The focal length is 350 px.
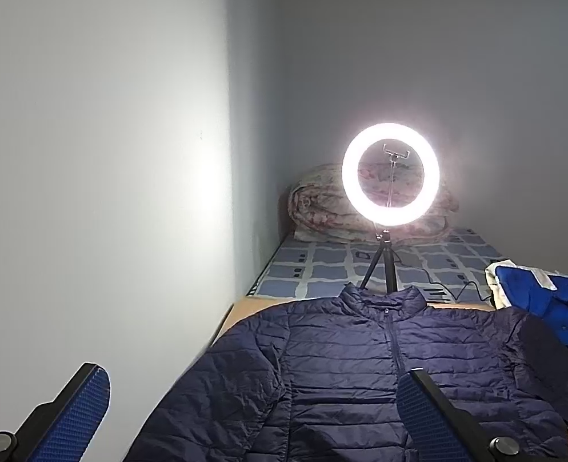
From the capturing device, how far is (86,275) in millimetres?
366

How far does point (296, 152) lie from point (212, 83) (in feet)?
3.715

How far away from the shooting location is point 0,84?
22.3 cm

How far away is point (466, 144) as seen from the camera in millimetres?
1717

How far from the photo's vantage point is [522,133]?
5.348 ft

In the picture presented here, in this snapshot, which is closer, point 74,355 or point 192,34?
point 74,355

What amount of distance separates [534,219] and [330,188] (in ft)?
4.379

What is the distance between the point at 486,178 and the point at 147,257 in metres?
1.852

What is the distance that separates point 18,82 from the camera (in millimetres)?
244

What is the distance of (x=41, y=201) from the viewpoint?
29.6 cm

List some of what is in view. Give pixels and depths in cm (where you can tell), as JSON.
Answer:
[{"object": "navy puffer jacket", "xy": [334, 441], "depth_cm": 42.7}, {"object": "lit ring light", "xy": [390, 173]}]

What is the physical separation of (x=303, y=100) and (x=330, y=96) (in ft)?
0.474

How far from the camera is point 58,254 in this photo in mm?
322

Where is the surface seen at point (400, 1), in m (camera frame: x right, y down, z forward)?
(0.673, -1.287, 1.588)

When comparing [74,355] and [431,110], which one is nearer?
[74,355]

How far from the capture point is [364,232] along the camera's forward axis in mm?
1470

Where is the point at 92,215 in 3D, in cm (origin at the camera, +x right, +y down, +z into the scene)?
(-22.7, -2.3, 37.8)

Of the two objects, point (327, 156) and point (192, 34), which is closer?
point (192, 34)
